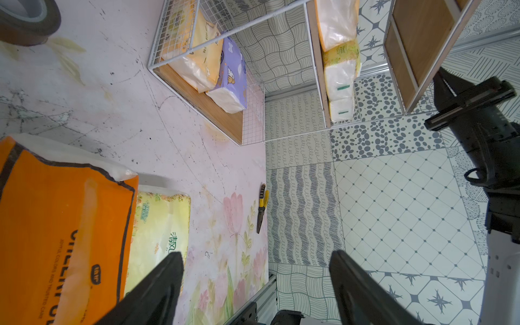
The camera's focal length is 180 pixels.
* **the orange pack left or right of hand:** Left.
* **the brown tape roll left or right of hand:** Left.
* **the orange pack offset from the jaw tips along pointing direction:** 0.028m.
